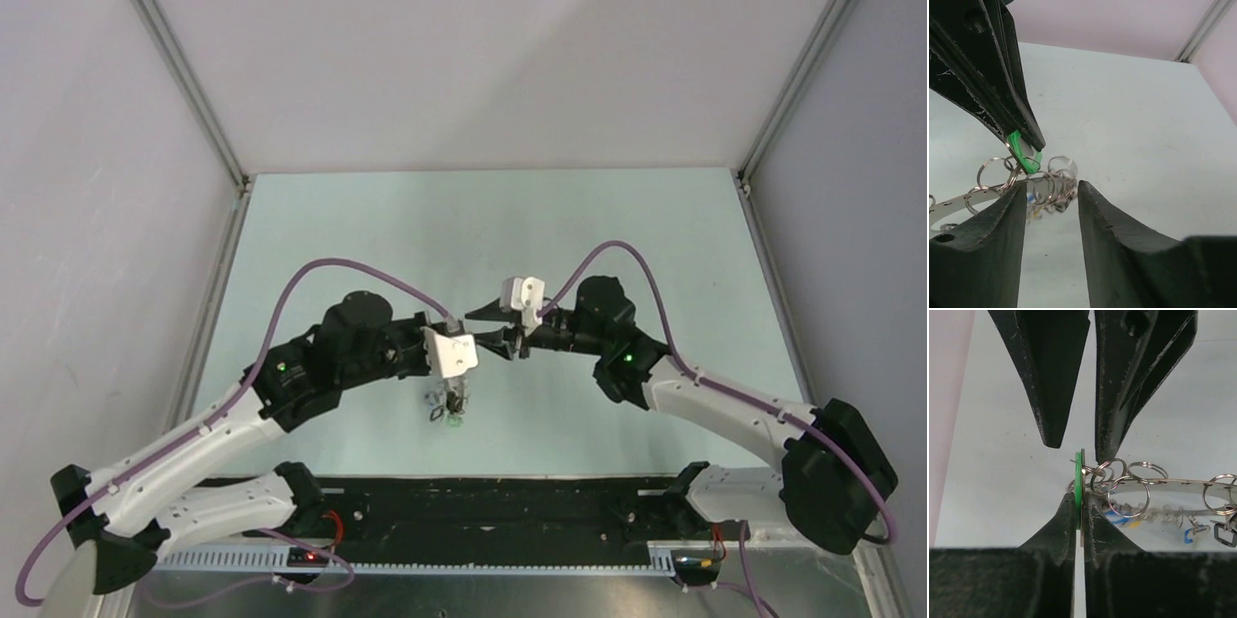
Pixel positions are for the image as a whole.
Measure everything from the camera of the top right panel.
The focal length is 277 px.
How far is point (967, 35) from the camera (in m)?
0.10
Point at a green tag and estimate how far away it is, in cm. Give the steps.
Position in the image: (1020, 153)
Edges: (1012, 132), (1038, 170)
Apparent span = √((1038 - 1012)² + (170 - 132)²) = 46 px
Real span ≈ 2.3 cm
Depth = focal length · real span / apparent span = 277 · 2.3 / 46 = 13.8 cm
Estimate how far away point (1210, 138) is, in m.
0.59
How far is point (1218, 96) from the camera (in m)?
0.70
